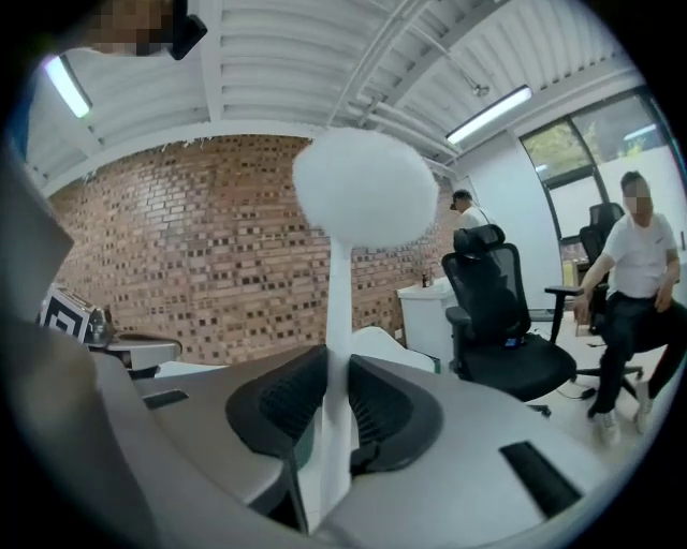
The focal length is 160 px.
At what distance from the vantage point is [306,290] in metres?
1.223

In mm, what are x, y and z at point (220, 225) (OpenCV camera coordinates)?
(-884, -313, 1008)

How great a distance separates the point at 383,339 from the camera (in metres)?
1.162

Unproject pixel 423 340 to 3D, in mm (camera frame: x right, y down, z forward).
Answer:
(762, 669, 1323)

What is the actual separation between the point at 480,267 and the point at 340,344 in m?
1.132

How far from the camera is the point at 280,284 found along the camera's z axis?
3.774 feet

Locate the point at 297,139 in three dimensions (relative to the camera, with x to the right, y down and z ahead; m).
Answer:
(-0.423, -1.267, 1.318)

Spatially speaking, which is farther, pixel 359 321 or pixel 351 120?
pixel 351 120

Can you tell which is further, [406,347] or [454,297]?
[406,347]

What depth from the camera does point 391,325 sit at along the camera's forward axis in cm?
149.3

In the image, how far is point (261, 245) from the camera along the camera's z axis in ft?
3.680

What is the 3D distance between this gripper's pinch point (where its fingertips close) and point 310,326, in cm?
118.7

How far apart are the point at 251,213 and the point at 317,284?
0.751 meters

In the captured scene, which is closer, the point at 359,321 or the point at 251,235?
the point at 251,235

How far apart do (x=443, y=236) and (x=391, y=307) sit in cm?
134.8

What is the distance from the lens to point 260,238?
3.684 feet

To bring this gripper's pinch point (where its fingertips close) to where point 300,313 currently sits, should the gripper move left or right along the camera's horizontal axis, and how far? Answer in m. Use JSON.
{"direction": "left", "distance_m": 0.303}

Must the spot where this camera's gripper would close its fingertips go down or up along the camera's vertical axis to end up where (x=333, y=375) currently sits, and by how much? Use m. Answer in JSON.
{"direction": "down", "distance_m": 0.023}

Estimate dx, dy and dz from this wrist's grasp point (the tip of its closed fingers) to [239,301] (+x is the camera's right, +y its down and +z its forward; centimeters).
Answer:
(-70.5, 18.5, 91.4)

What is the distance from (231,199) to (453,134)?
2460 millimetres

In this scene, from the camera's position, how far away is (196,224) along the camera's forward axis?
0.933 metres

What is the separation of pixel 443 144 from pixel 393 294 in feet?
7.704

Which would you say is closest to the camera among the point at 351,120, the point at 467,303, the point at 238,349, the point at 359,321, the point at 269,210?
the point at 467,303

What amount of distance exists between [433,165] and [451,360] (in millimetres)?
2602

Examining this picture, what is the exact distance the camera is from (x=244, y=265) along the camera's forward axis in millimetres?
1059

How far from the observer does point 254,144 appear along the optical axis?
1.147 metres

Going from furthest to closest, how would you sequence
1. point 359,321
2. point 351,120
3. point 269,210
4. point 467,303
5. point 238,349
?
1. point 351,120
2. point 359,321
3. point 269,210
4. point 238,349
5. point 467,303
